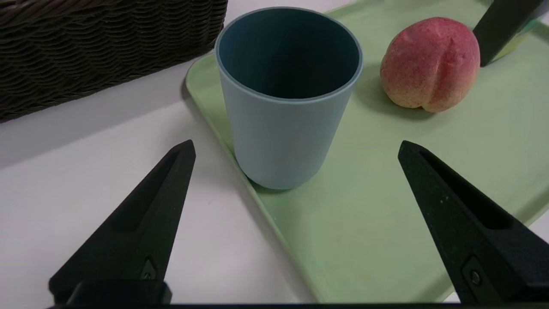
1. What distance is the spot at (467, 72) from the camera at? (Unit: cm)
20.5 centimeters.
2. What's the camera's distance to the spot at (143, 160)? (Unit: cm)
22.5 centimeters.
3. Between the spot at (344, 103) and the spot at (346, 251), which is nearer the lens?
The spot at (344, 103).
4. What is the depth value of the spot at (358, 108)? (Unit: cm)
25.5 centimeters.
